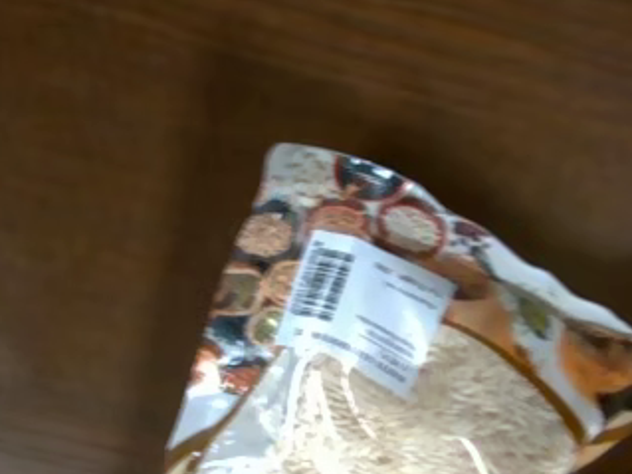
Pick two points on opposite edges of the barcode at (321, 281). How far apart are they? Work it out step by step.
True span ≈ 2.2 cm
Edge pixels: (310, 315), (333, 250)
Apparent span = √((333 − 310)² + (315 − 250)²) = 69 px
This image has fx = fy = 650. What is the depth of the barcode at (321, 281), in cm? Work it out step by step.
Depth = focal length × true span / apparent span = 650 × 2.2 / 69 = 20.7 cm
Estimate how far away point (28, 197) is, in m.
0.224
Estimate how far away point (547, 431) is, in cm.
18.9
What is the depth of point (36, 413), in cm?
24.8
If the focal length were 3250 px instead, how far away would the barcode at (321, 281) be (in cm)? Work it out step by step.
Depth = focal length × true span / apparent span = 3250 × 2.2 / 69 = 103.6 cm
